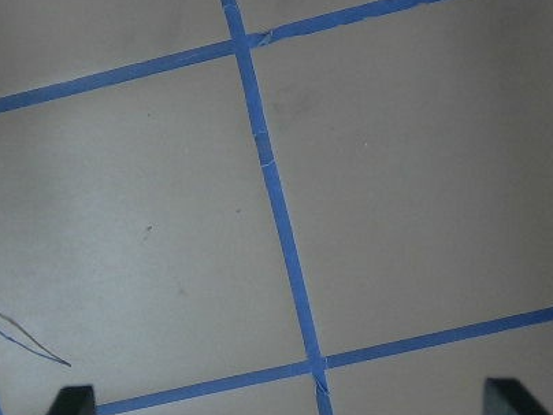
point x=70, y=359 range from camera = 478 millimetres.
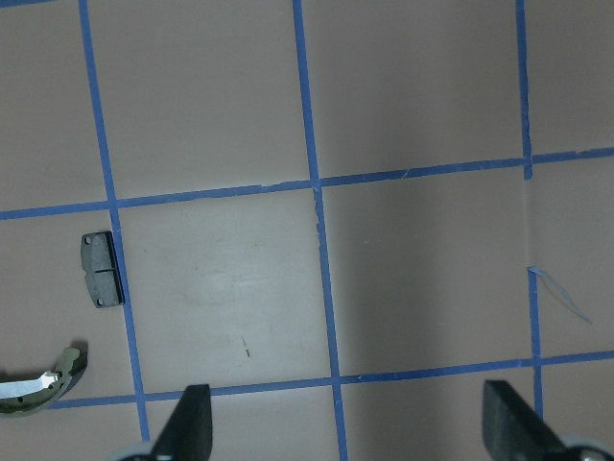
point x=198, y=116 range from camera = 509 millimetres.
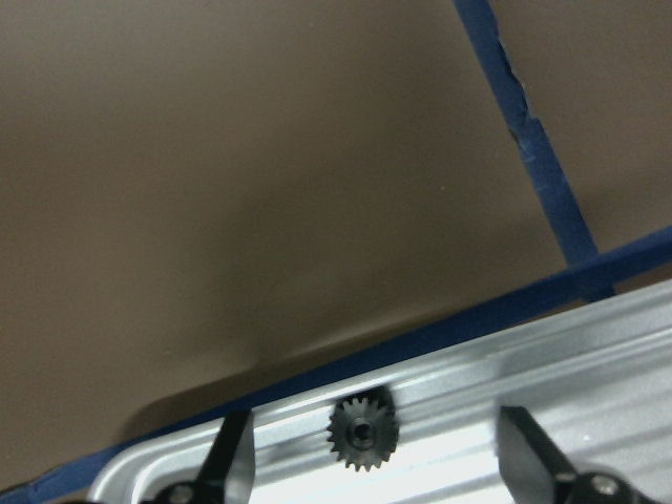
point x=167, y=370 range from camera = 168 millimetres.
